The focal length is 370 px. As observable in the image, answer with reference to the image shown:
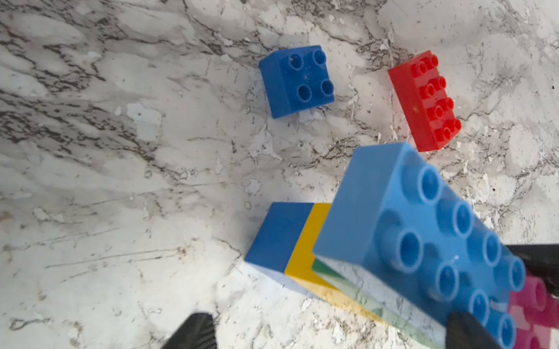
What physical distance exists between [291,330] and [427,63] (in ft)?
0.60

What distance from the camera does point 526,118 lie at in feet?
1.18

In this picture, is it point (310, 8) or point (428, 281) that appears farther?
point (310, 8)

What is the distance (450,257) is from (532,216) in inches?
13.11

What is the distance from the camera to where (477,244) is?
96mm

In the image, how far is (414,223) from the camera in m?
0.09

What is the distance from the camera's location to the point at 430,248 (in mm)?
90

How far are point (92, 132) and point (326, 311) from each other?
0.486ft

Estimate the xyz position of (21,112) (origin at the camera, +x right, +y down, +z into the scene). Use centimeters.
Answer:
(-9.7, -2.4, 15.2)

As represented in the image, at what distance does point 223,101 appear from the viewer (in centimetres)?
19.1

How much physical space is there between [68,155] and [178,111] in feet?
0.15

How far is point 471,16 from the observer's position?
322 mm

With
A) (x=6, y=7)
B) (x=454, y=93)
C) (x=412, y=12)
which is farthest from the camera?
(x=454, y=93)

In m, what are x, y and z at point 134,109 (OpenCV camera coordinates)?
(-0.063, -0.028, 0.171)

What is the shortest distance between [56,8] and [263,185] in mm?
118

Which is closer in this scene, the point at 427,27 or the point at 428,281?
the point at 428,281

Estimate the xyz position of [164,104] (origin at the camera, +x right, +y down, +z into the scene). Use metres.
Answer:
(-0.053, -0.032, 0.177)

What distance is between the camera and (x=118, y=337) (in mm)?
166

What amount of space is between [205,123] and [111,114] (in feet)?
0.13

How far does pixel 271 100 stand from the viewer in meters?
0.20

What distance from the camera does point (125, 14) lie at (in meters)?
0.17

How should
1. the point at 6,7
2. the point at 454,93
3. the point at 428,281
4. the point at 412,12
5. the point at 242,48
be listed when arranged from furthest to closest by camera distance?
the point at 454,93 > the point at 412,12 > the point at 242,48 > the point at 6,7 > the point at 428,281
